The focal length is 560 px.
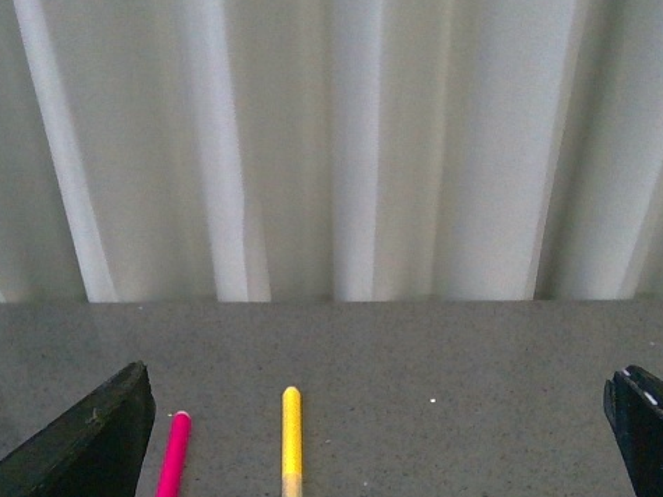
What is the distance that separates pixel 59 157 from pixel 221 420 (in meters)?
0.311

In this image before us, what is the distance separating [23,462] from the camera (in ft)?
0.235

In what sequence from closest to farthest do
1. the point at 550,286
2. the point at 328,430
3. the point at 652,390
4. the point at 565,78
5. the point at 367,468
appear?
the point at 652,390
the point at 367,468
the point at 328,430
the point at 565,78
the point at 550,286

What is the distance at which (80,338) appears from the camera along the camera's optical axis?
0.596 metres

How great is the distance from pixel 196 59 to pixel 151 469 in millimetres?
374

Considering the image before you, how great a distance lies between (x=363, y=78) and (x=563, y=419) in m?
0.363

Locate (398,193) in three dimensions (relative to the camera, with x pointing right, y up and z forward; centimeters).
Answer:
(7.4, 6.1, 61.5)

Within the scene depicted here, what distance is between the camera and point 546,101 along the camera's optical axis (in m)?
0.552

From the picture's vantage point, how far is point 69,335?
60.1 centimetres

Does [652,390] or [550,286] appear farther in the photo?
[550,286]

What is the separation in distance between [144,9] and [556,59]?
398 mm

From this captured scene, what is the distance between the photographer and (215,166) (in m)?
0.585

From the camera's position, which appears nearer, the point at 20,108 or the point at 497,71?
the point at 497,71

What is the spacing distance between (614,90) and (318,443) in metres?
0.465

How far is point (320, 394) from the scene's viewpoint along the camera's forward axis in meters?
0.517

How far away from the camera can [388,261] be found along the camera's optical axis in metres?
0.657

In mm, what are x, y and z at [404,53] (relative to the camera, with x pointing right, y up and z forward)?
(69, 186, 534)

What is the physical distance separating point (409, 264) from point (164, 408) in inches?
13.07

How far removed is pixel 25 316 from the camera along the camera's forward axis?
0.634 m

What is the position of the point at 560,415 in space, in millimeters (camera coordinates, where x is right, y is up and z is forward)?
(203, -148, 490)

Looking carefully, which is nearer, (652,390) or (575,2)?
(652,390)

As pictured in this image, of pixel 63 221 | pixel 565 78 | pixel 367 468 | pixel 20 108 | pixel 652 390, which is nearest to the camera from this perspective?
pixel 652 390

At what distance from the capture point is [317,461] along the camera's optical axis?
1.462 ft
